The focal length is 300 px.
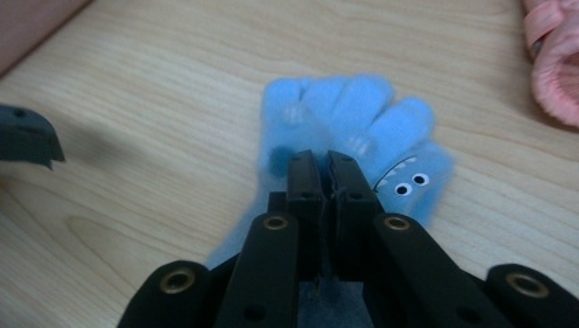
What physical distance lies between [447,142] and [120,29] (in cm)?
21.3

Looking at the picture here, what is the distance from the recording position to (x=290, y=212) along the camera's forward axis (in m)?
0.075

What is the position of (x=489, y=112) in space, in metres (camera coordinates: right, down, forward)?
(0.103, -0.026, 0.151)

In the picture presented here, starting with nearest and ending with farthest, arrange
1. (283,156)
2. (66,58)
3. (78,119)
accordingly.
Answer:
(283,156) → (78,119) → (66,58)

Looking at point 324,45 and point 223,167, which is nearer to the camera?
point 223,167

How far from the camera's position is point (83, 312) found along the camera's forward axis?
0.122 m

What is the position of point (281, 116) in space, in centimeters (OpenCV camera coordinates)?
(-0.3, -1.9, 11.9)

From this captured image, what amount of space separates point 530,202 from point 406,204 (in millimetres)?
70

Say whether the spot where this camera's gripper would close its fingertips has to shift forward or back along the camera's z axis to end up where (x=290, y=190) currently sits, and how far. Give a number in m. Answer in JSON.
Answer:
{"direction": "back", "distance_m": 0.033}

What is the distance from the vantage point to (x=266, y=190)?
13.6 centimetres

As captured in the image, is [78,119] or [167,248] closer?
[167,248]

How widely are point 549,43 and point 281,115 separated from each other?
122 millimetres

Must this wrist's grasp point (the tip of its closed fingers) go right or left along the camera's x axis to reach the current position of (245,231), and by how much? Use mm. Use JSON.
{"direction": "left", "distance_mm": 28}

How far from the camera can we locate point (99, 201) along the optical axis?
5.67 inches

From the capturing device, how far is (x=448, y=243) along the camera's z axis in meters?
0.125

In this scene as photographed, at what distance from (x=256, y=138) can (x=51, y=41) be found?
163 mm

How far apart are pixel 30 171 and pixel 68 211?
0.036 metres

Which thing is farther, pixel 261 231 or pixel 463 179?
pixel 463 179

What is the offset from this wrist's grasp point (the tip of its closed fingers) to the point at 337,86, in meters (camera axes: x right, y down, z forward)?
(0.014, -0.042, 0.023)

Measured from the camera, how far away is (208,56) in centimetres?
18.1

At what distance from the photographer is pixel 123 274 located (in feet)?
0.420

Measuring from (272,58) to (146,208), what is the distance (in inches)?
4.27

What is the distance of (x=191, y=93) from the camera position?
0.170 m

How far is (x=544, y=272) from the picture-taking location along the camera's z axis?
4.63 inches

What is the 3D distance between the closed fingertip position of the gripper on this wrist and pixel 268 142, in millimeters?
23

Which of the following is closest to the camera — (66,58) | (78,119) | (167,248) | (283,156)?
(283,156)

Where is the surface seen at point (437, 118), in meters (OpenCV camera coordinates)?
(0.076, -0.023, 0.151)
